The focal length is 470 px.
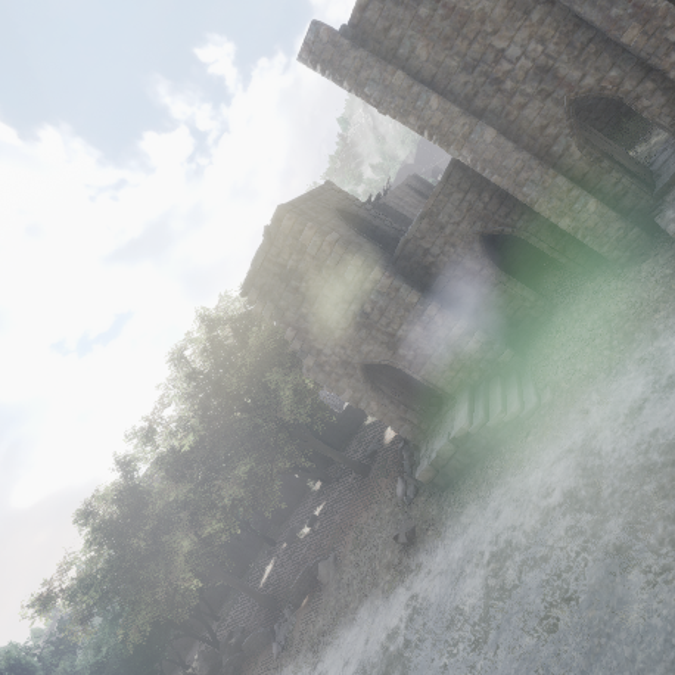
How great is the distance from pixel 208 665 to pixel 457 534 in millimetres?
22255

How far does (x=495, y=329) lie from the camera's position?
1818 cm

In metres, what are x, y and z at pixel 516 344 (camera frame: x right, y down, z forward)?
(7.12, 0.24, 18.04)

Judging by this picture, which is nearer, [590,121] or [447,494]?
[447,494]

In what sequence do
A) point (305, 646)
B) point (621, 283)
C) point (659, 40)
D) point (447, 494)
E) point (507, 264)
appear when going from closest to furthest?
1. point (659, 40)
2. point (621, 283)
3. point (447, 494)
4. point (507, 264)
5. point (305, 646)

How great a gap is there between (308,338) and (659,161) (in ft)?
47.6

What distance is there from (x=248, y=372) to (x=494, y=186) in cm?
1477

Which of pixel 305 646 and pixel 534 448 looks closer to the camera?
pixel 534 448

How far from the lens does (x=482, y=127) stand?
45.6 feet

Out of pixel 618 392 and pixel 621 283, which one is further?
pixel 621 283

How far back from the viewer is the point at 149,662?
105 ft

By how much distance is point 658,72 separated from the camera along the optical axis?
1204 cm

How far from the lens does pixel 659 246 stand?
13.5m

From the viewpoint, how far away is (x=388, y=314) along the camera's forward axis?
1804 cm

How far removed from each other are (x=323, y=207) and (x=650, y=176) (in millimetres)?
12059

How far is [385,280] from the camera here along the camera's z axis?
57.0 feet

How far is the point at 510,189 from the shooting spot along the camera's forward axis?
14484 mm

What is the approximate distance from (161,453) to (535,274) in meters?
19.9

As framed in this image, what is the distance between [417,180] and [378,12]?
101 ft

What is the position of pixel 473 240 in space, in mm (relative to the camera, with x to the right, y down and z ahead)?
(5093, -3605, 16845)

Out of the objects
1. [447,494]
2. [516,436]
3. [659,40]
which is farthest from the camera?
[447,494]

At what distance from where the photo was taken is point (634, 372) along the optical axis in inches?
489

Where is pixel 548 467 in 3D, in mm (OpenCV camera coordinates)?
(6327, 3858, 13730)
